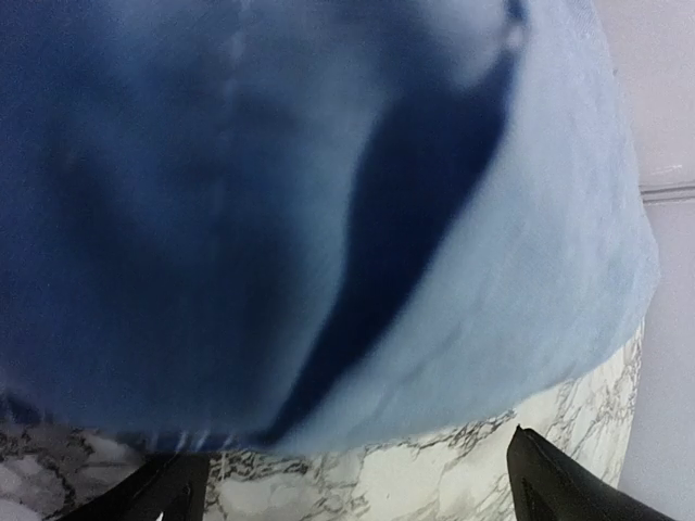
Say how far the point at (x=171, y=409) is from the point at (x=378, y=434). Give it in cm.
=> 8 centimeters
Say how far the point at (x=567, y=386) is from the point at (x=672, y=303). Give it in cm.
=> 52 centimeters
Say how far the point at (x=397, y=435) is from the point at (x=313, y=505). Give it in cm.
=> 5 centimeters
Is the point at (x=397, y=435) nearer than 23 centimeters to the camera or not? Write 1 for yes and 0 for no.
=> 1
